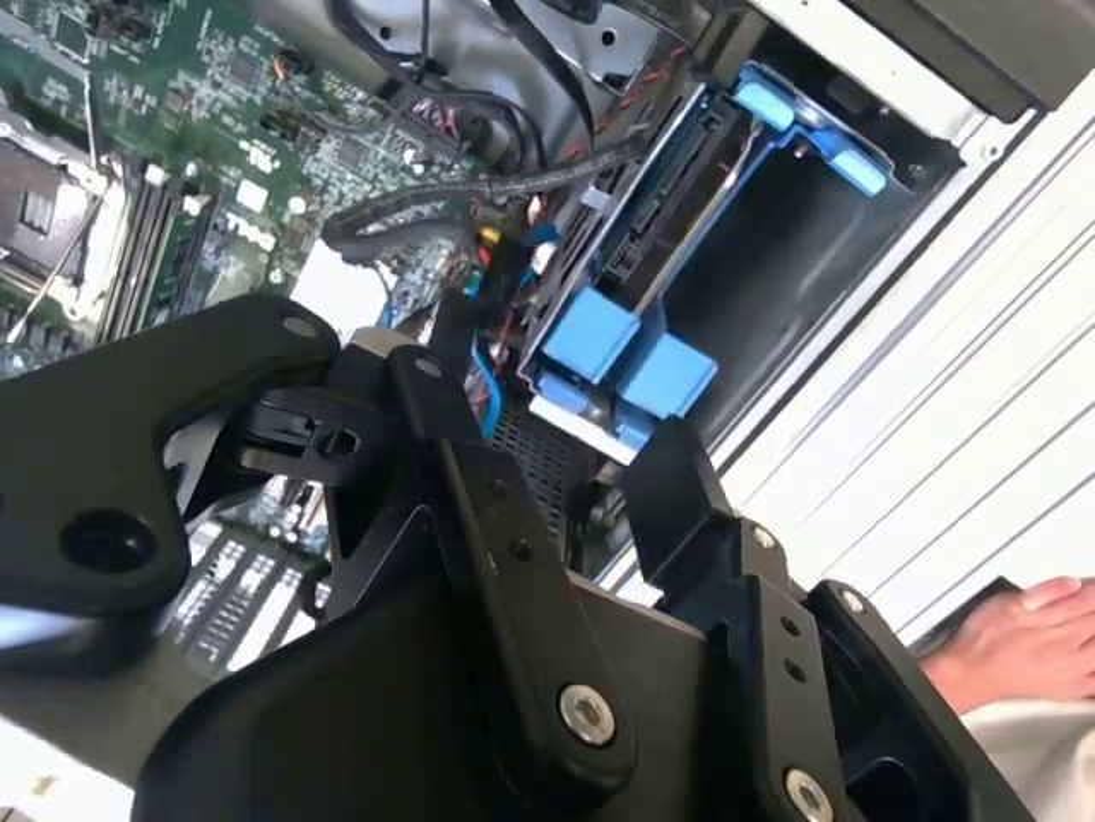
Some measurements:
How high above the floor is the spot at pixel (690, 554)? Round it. 24 centimetres
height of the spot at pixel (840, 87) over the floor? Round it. 15 centimetres
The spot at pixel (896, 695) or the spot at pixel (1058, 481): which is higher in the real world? the spot at pixel (896, 695)
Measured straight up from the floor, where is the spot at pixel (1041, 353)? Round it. 0 centimetres
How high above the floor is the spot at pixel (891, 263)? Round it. 16 centimetres
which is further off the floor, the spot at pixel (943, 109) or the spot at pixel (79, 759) the spot at pixel (79, 759)
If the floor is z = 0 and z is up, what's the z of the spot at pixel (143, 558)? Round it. 30 centimetres
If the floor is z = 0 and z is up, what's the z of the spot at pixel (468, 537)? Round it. 28 centimetres
